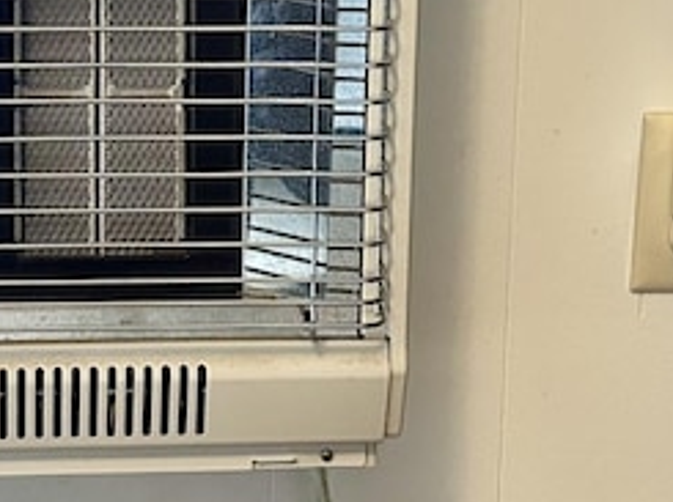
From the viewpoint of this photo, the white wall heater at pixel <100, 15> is 1.51 meters away.
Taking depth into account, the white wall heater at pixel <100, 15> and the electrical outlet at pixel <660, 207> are 0.43 meters apart.
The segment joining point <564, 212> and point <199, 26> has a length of 0.33 meters.
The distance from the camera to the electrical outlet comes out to 1.69 meters.
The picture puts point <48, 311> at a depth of 1.53 meters.
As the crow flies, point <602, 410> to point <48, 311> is 0.42 meters.
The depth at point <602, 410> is 1.71 meters.
